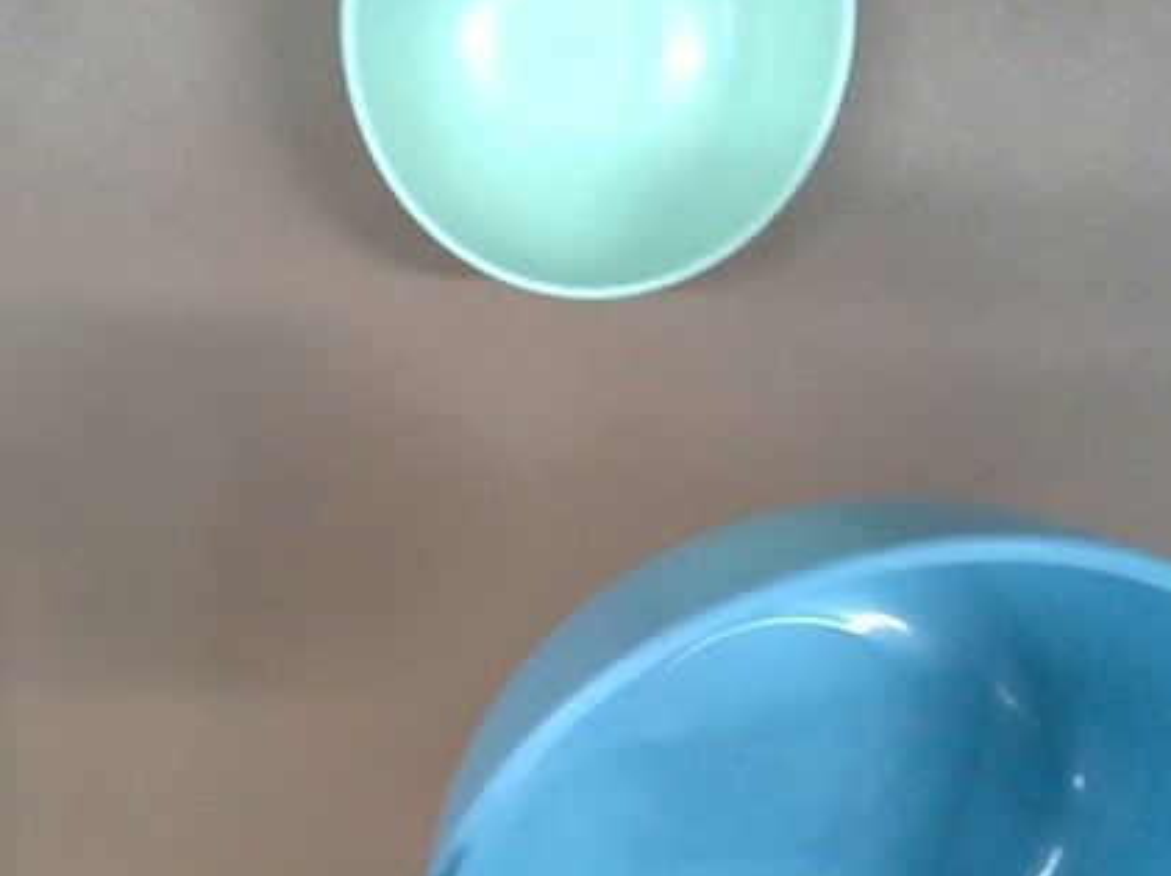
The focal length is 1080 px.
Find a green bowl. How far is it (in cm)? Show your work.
Location: (599, 84)
Edge pixels: (351, 100), (841, 100)
Span in the image = 841 − 351 = 490 px
Real span ≈ 13.3 cm
Depth = focal length × real span ÷ span in the image = 1080 × 13.3 ÷ 490 = 29.3 cm
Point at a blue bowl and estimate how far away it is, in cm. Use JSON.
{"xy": [949, 813], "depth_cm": 19.3}
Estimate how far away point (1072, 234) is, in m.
0.360
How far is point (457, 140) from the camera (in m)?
0.320
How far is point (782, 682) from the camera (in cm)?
18.6
